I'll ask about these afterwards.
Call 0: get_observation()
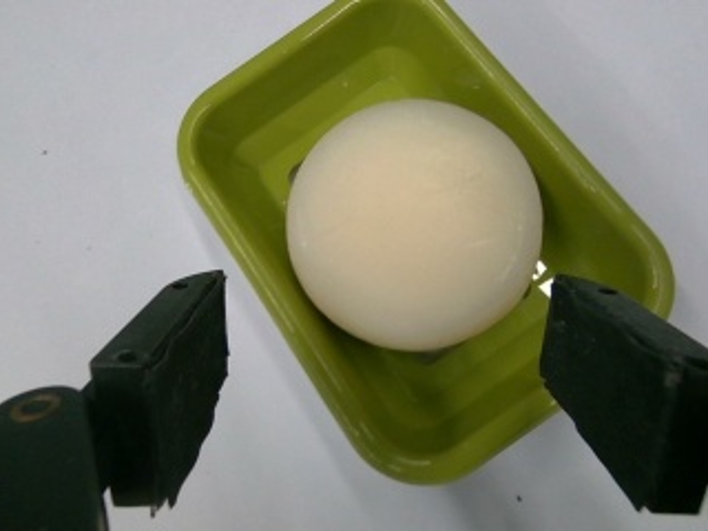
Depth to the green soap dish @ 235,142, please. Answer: 16 cm.
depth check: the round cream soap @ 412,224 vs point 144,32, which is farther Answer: Point 144,32.
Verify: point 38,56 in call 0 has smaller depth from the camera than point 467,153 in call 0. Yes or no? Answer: No.
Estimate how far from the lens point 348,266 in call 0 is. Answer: 12 cm.
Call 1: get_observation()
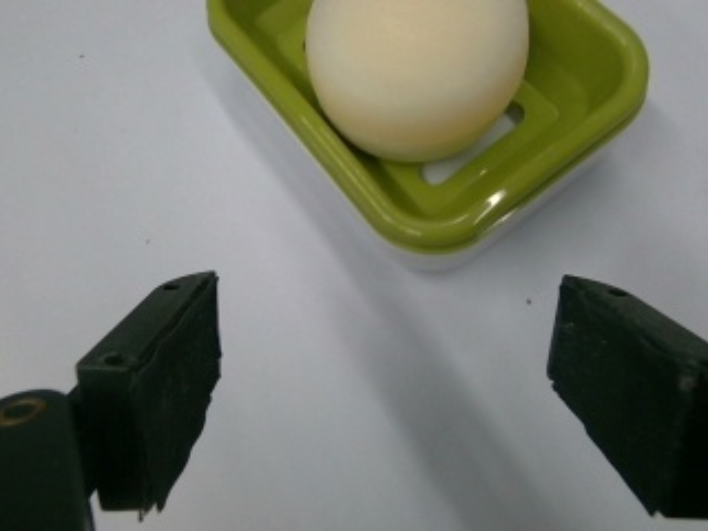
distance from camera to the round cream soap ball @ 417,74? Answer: 13 cm.
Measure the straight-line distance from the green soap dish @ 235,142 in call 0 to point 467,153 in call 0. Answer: 8 cm.
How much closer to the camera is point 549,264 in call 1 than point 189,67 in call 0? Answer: 3 cm.
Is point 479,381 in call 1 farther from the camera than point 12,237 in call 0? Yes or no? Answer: No.
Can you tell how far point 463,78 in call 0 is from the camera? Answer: 15 cm.
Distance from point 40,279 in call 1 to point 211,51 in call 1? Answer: 11 cm.
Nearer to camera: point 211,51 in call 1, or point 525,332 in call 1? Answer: Point 525,332 in call 1.
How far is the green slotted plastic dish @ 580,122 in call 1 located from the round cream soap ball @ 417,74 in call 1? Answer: 5 cm.
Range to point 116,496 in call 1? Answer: 7 cm.
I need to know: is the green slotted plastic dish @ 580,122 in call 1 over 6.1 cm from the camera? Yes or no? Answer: Yes.
